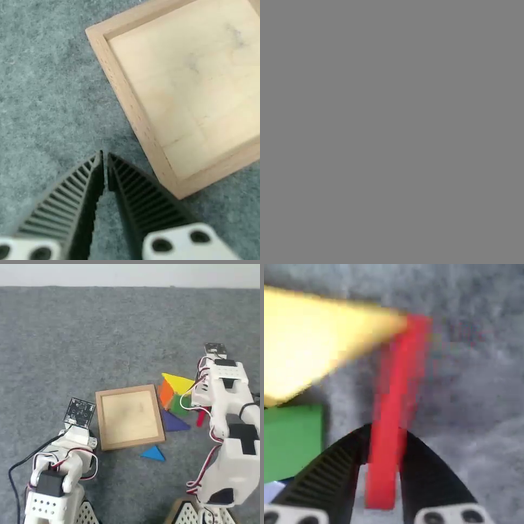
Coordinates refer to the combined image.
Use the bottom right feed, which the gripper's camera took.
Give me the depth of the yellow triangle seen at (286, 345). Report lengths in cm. Approximately 8.8 centimeters.
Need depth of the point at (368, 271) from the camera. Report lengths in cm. Approximately 8.6 centimeters.
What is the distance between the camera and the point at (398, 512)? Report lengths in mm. Approximately 144 millimeters.
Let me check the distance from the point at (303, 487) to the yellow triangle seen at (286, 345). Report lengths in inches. Approximately 2.0 inches.
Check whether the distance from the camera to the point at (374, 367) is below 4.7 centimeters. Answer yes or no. No.
